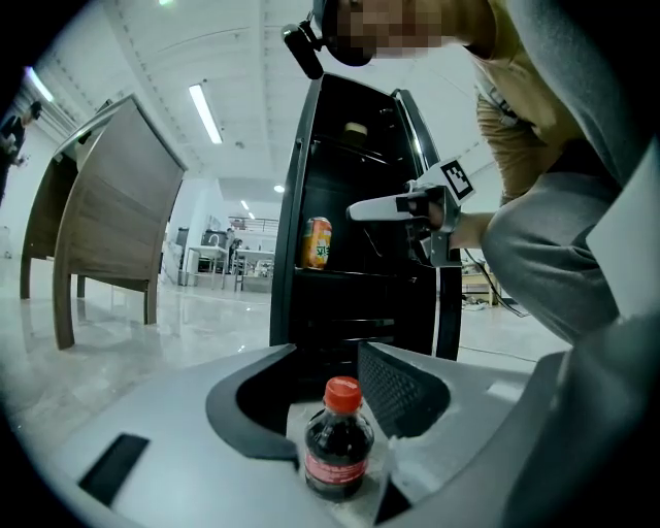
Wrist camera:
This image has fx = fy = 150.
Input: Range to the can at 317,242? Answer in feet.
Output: 1.1 ft
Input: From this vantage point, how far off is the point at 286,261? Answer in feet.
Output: 0.9 ft
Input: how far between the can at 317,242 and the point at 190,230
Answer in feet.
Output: 12.2 ft
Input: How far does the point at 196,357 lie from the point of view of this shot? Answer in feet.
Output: 1.1 ft
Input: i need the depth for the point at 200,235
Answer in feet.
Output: 9.0 ft
